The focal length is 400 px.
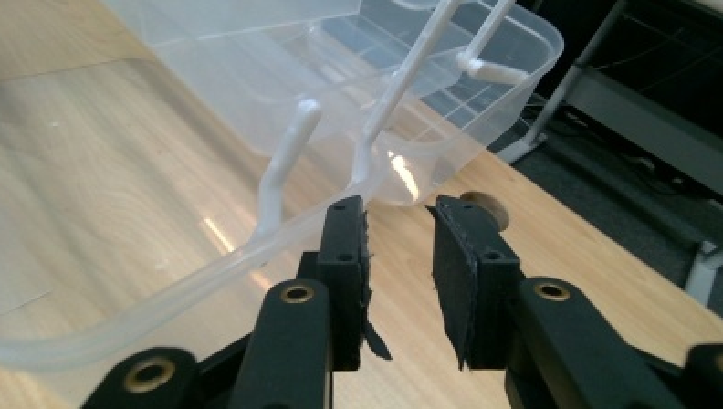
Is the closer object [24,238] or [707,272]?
[24,238]

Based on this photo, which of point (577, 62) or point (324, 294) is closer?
point (324, 294)

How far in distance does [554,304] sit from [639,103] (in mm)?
1647

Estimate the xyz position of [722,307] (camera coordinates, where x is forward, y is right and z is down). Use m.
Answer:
(1.311, 1.210, 0.346)

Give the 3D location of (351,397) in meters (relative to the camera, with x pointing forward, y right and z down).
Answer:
(0.227, -0.006, 0.110)

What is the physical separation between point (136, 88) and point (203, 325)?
0.244 meters

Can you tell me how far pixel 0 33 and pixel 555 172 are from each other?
1.685 meters

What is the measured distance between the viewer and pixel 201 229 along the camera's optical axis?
0.277m

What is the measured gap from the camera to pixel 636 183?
5.565 feet

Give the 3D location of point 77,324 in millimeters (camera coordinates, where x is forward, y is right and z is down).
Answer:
(220, -156, 66)

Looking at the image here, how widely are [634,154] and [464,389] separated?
77.22 inches

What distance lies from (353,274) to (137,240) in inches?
9.26

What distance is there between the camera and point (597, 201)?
5.075 ft

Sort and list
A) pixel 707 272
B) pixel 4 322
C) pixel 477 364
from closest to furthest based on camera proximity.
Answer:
pixel 477 364 → pixel 4 322 → pixel 707 272

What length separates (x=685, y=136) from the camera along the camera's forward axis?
1.301 m

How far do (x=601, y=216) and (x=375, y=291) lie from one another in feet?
4.956

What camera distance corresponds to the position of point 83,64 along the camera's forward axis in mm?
365

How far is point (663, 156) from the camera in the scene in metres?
1.377

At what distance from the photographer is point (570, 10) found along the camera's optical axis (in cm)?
168.7

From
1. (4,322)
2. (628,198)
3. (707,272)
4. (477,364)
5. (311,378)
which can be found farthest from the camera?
(628,198)

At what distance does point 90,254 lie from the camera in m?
0.248

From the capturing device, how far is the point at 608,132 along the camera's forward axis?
180.8 centimetres

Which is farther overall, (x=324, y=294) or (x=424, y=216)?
(x=424, y=216)
